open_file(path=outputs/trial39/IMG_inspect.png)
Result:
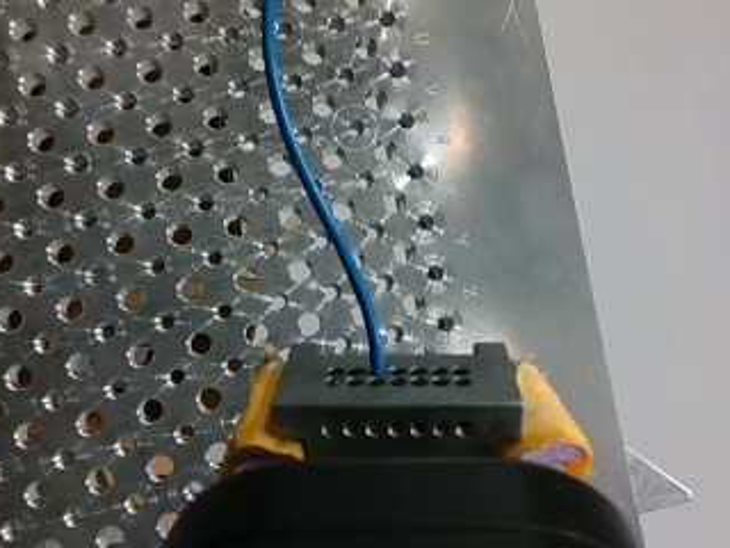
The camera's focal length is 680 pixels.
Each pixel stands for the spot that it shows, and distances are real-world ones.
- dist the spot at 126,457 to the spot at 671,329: 22 centimeters
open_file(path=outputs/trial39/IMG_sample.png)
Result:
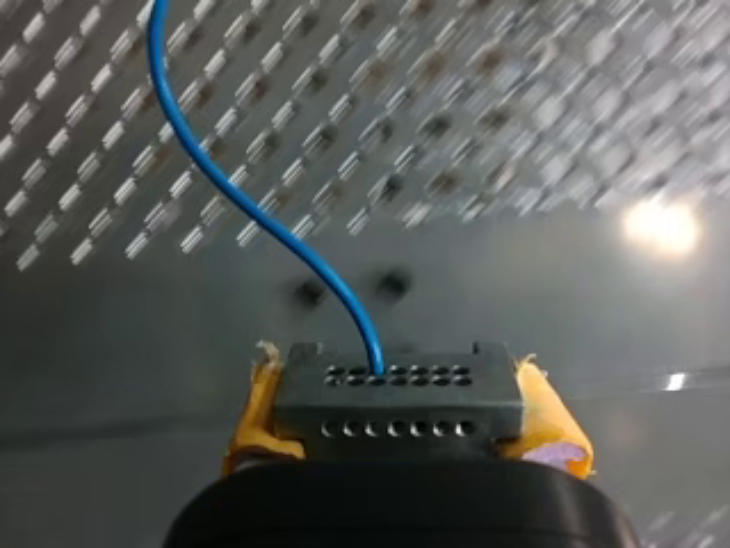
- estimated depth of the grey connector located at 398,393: 11 centimeters
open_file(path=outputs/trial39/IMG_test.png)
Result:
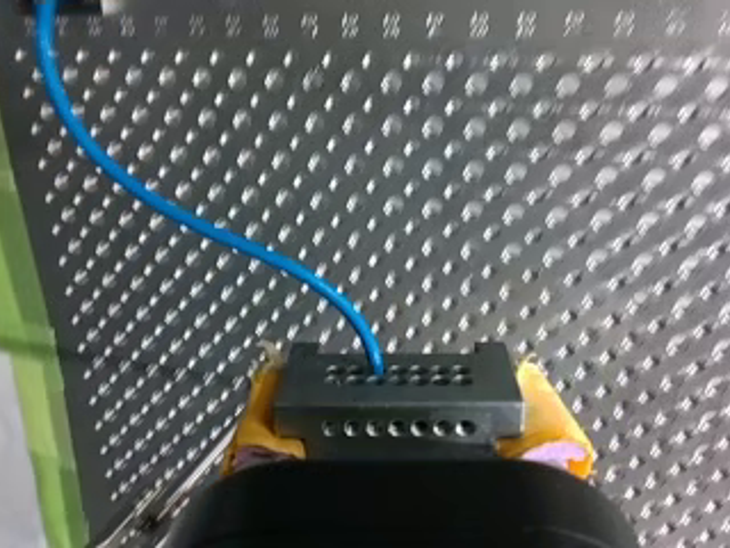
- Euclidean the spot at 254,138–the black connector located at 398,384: 26 centimeters
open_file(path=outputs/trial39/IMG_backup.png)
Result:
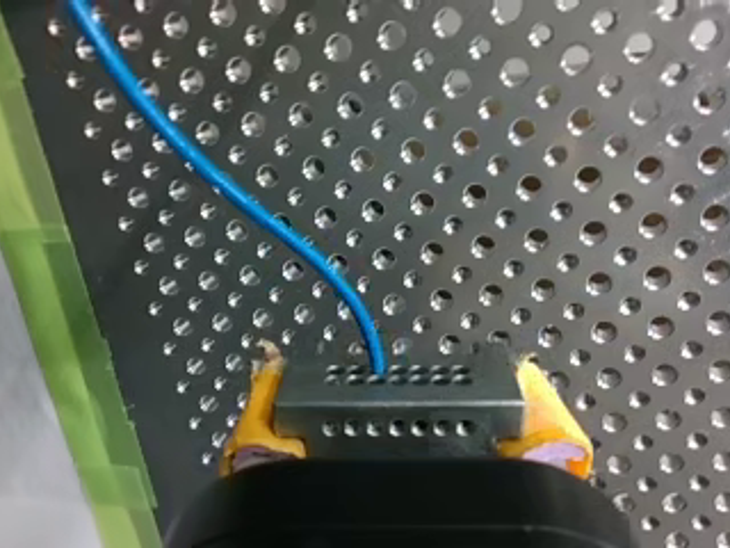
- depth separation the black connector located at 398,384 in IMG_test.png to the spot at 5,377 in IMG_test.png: 37 centimeters
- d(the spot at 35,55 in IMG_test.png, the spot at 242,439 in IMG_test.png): 34 centimeters
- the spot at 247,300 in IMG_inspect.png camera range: 25 centimeters
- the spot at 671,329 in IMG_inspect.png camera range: 29 centimeters
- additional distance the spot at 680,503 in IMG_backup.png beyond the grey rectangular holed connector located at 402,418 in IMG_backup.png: 17 centimeters
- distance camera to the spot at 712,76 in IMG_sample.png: 23 centimeters
